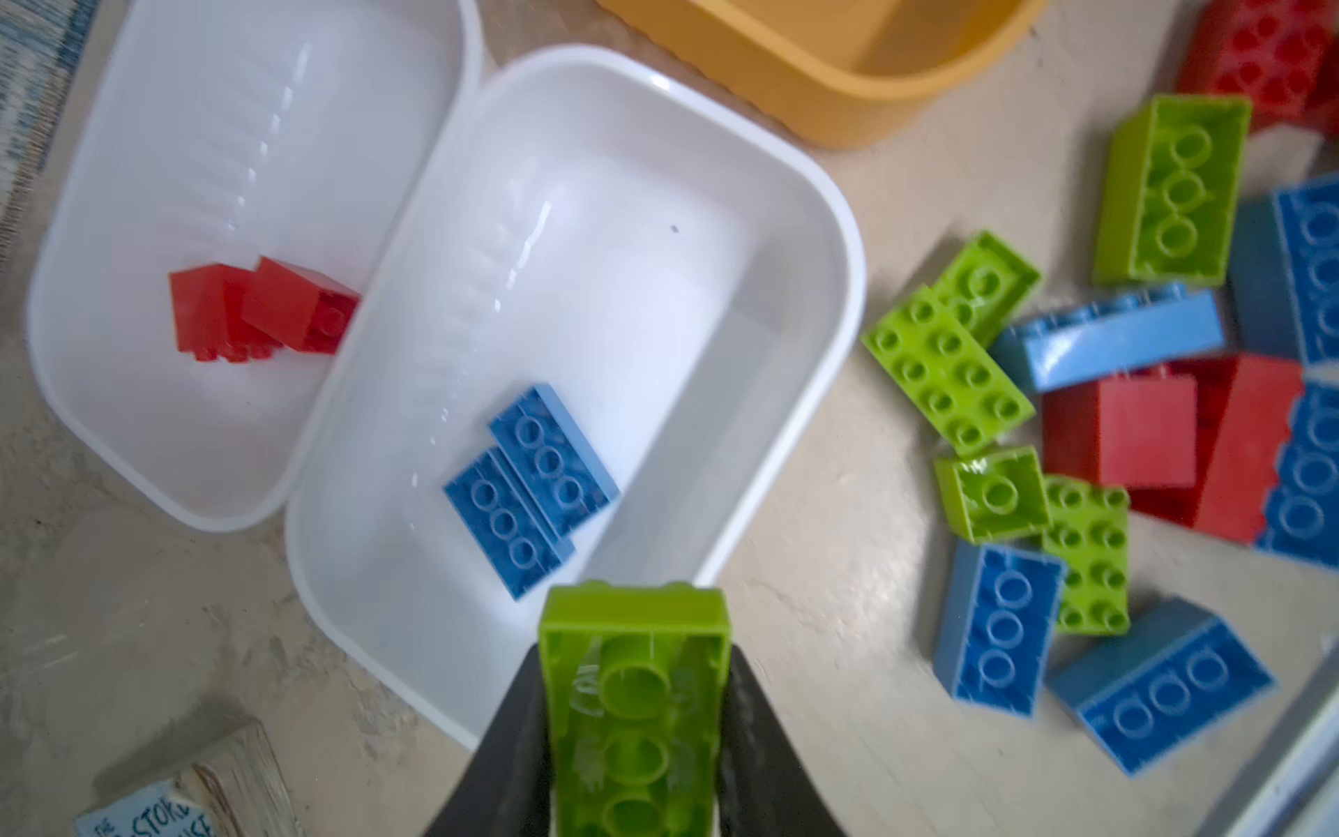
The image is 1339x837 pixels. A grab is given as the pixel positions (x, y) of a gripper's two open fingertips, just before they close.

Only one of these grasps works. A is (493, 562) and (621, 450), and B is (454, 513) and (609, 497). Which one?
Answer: A

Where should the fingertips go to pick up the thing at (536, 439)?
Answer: [[508, 398], [571, 575]]

